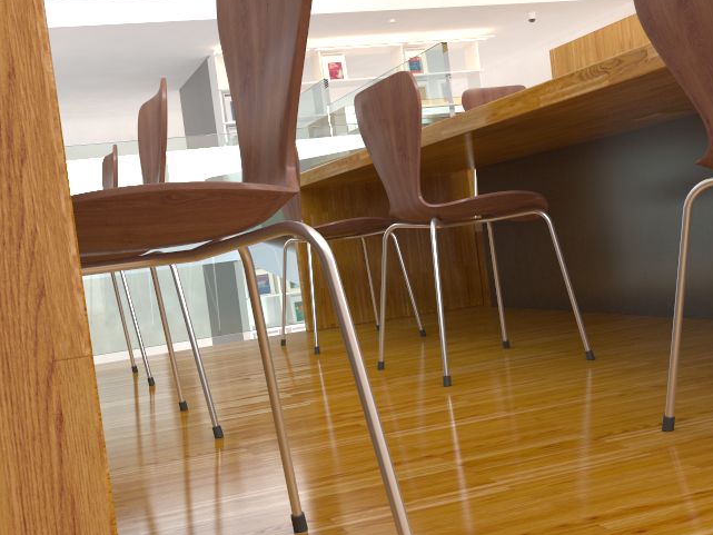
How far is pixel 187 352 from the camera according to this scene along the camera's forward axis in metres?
3.63

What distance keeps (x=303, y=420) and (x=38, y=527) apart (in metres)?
1.56

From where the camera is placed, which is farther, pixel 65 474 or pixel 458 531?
pixel 458 531

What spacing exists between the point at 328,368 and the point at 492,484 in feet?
4.58

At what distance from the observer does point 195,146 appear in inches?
147

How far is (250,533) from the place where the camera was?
120 centimetres

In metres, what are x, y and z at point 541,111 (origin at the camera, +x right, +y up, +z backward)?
(0.39, 0.33, -2.09)

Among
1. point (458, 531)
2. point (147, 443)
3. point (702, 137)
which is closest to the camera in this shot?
point (458, 531)

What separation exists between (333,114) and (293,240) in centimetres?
238

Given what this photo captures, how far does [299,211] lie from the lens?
3.15 meters

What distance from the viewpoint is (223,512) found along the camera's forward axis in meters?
1.32

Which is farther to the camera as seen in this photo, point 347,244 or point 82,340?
point 347,244

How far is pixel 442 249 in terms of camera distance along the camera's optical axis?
404 cm

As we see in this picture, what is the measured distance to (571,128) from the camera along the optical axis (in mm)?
2614

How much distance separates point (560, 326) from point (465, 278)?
1101 millimetres

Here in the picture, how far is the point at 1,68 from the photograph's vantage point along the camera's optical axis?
1.25 feet

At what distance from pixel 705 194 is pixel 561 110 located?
76 centimetres

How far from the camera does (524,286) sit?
3.68m

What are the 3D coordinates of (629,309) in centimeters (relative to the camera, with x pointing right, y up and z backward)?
(84, -13, -307)

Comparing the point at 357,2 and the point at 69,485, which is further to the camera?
the point at 357,2

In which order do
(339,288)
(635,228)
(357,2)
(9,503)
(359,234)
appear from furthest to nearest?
(357,2) → (359,234) → (635,228) → (339,288) → (9,503)

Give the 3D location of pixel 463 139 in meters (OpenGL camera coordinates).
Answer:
(0.27, 0.33, -2.53)

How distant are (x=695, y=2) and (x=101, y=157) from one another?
267 centimetres
